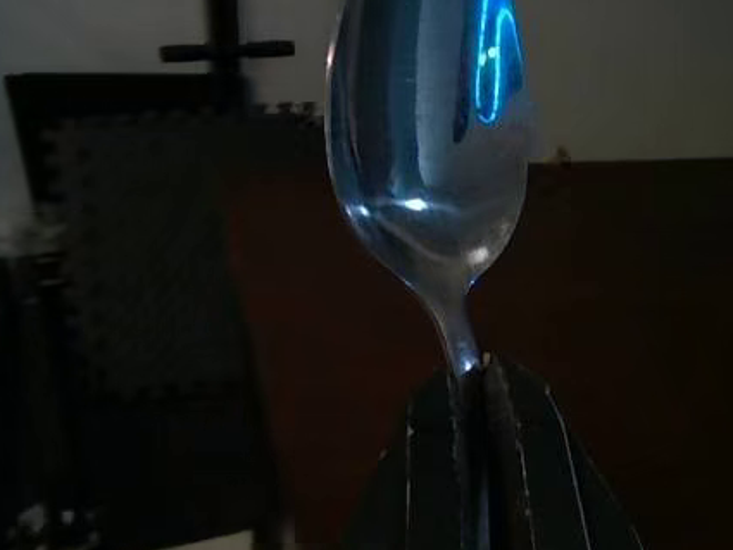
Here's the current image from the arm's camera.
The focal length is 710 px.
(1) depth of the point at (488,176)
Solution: 5.0 inches.
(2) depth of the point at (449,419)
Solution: 3.5 inches.
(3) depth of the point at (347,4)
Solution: 4.9 inches.
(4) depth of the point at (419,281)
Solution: 4.8 inches.
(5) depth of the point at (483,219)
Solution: 4.9 inches.
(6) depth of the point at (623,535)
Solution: 2.8 inches.
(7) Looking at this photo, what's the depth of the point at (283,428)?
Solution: 14.6 inches.
